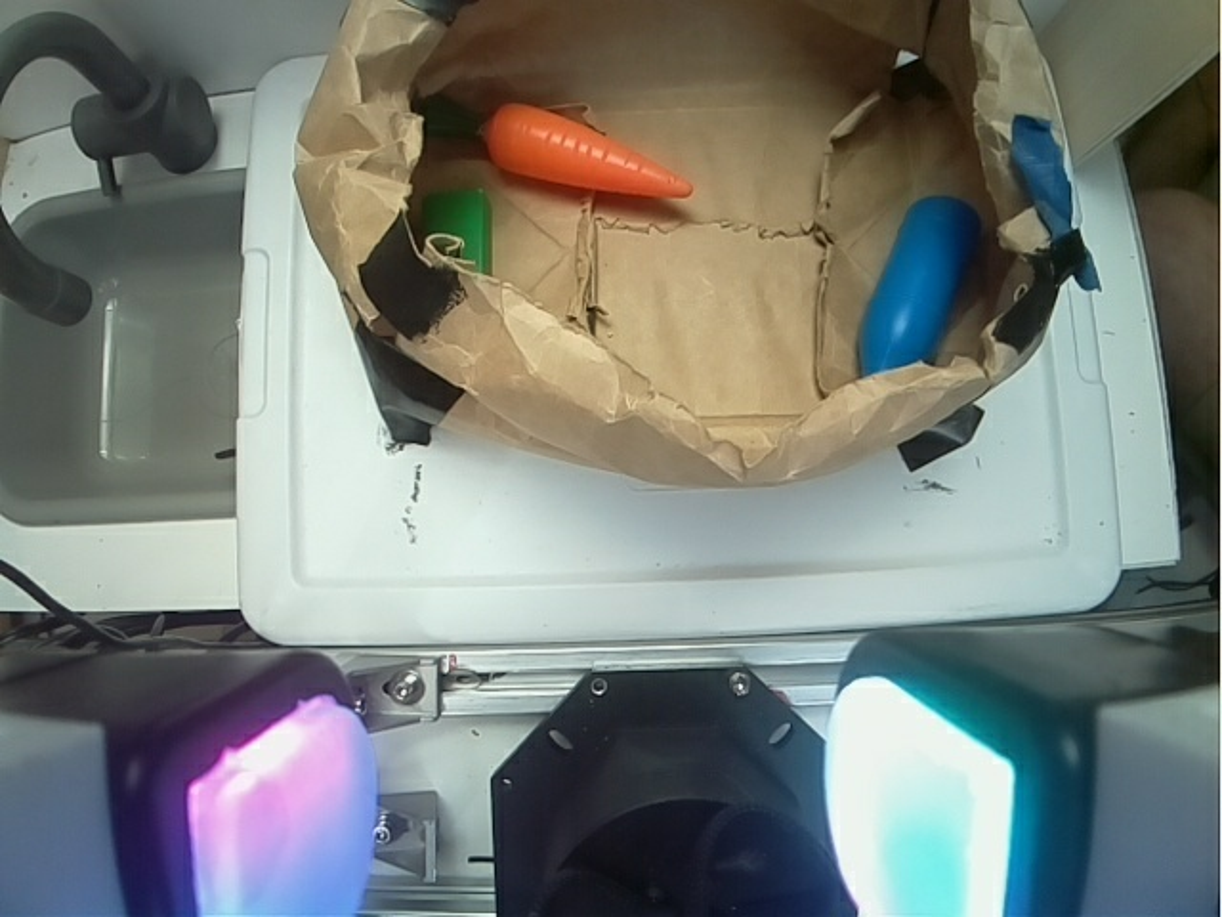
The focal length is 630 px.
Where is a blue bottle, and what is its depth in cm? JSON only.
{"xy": [909, 310], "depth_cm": 26.3}
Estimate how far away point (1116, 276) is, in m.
0.29
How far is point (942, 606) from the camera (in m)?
0.28
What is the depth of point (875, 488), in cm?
28.4
